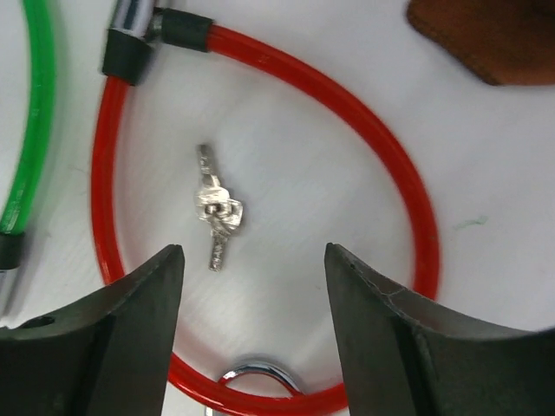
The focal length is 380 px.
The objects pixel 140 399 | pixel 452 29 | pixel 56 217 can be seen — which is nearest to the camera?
pixel 140 399

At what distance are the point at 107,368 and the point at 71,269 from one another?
162mm

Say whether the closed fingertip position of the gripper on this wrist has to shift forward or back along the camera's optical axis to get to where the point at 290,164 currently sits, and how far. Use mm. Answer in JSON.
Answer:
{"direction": "forward", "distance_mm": 53}

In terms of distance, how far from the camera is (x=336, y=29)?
19.8cm

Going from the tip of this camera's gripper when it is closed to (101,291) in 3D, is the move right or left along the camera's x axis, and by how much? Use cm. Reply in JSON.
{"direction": "left", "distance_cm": 3.6}

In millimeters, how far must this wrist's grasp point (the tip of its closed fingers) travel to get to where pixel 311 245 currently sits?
60

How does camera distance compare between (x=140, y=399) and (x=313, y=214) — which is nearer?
(x=140, y=399)

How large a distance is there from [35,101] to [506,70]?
239 millimetres

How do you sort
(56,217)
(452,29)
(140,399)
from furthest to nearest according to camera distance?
(56,217)
(452,29)
(140,399)

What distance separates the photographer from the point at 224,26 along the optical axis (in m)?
0.201

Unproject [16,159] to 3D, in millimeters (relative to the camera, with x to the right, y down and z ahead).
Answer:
(-153, -28, 210)

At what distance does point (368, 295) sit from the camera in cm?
9.4

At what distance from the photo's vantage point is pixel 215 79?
0.202m

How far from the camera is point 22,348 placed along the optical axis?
46mm

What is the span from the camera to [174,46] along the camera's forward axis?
7.97 inches

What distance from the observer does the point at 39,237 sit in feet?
0.691

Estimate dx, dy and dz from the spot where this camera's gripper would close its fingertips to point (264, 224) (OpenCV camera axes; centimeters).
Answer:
(0.2, -0.9, 5.5)

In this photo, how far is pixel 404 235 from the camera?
0.656 feet

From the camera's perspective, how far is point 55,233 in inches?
8.27

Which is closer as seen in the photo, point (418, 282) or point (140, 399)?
point (140, 399)

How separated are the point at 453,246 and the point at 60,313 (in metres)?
0.183

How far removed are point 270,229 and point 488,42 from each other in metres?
0.140

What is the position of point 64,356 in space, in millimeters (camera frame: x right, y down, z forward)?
(-33, 23, 56)

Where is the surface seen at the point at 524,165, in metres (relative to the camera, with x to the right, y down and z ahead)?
(0.125, -0.022, 0.196)

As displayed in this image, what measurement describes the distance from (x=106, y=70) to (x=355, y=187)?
143 millimetres

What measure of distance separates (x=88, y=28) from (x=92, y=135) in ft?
0.198
